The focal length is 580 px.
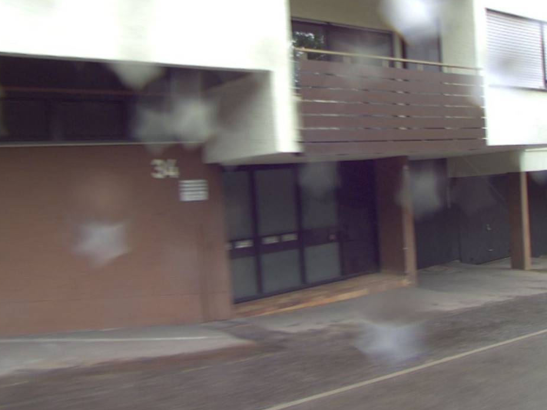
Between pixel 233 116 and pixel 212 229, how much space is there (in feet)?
5.55

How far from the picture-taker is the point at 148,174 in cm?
795

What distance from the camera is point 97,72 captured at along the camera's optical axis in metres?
6.81

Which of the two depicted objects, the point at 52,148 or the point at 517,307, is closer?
the point at 52,148

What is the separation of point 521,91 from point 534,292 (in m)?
3.54

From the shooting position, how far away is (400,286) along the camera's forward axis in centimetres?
1105

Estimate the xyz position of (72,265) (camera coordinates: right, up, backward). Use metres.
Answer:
(-2.52, -0.72, -7.24)

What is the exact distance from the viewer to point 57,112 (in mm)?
7265

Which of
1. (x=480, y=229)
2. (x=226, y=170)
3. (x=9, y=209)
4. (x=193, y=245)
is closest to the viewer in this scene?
(x=9, y=209)

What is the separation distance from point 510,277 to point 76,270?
30.4 feet

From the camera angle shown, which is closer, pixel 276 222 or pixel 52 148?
pixel 52 148

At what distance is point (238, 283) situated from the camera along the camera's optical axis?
31.6 feet

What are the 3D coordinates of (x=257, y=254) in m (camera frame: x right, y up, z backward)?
(-0.28, -0.81, -9.90)

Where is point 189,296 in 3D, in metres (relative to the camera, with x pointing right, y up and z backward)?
(-1.19, -1.26, -8.29)

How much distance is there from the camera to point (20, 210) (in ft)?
22.6

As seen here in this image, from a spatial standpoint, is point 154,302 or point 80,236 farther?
point 154,302

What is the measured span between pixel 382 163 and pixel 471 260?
5.94m

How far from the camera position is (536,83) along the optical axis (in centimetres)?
1104

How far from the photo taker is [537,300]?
32.3 feet

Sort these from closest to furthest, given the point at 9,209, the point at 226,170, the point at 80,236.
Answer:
the point at 9,209
the point at 80,236
the point at 226,170

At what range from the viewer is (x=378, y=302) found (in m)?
9.72

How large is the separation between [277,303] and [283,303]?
12 cm

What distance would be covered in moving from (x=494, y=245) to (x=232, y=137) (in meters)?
11.3
